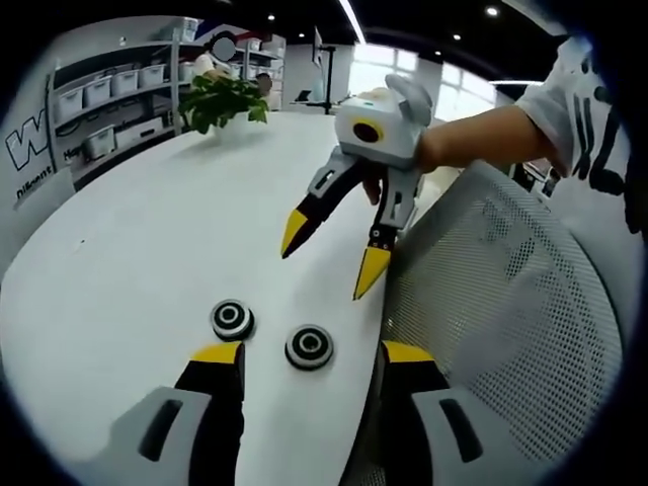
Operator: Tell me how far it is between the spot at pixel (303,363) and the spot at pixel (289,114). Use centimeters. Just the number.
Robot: 170.2
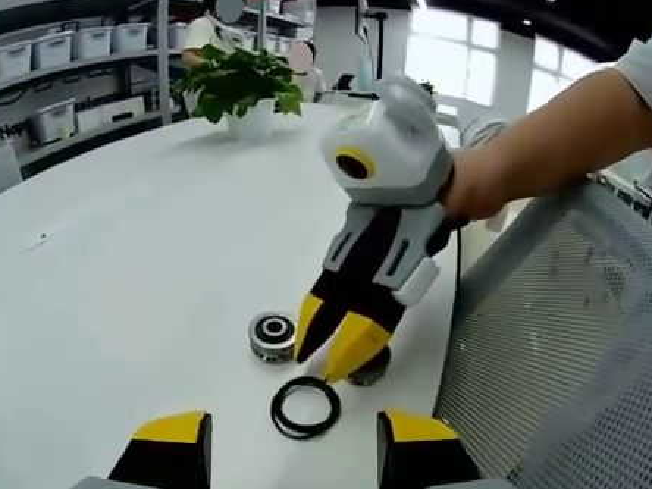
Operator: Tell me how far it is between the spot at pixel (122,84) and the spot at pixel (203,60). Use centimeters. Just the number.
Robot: 217.6
